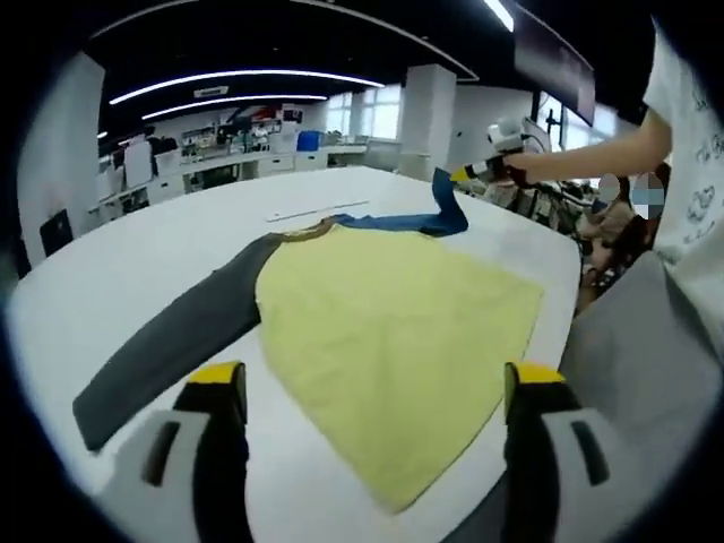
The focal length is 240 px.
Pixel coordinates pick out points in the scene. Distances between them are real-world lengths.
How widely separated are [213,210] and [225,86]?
6.080 meters

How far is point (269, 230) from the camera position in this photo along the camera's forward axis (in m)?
0.463

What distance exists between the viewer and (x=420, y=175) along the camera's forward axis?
13.108ft

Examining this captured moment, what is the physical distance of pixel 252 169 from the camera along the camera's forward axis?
2186mm

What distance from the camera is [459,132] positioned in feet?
14.520

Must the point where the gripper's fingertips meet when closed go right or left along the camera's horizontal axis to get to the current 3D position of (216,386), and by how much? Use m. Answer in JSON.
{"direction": "left", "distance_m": 0.062}

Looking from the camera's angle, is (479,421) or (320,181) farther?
(320,181)

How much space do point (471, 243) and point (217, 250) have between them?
0.502m

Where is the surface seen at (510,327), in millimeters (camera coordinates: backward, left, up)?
(-259, -173, -77)

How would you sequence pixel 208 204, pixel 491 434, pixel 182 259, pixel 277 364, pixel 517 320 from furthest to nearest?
pixel 208 204 → pixel 182 259 → pixel 517 320 → pixel 277 364 → pixel 491 434

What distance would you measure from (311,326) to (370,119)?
6498mm

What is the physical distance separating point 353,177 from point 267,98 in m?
6.397

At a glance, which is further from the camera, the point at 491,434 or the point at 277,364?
the point at 277,364

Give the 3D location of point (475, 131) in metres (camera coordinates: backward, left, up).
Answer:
(-4.164, -2.181, 2.870)

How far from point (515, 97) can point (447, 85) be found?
145.6 centimetres

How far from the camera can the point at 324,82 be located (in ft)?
16.085

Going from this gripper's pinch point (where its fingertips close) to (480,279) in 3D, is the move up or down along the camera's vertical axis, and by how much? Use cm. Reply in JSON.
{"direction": "up", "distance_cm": 3.0}

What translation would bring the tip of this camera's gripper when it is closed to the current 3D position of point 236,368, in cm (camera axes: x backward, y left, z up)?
(3.3, 6.1, 0.3)

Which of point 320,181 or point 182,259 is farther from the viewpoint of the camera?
point 320,181

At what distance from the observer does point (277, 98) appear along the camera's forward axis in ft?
16.529

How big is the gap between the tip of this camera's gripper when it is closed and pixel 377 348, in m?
0.109

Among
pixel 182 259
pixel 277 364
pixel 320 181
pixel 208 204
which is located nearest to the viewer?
pixel 277 364

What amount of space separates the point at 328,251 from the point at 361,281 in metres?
0.096

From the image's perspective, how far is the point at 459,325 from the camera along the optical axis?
262 millimetres

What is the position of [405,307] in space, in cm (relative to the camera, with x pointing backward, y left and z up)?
(-28.6, -3.9, -4.9)

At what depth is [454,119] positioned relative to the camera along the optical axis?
4.385 m

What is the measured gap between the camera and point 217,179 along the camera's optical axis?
2.600 meters
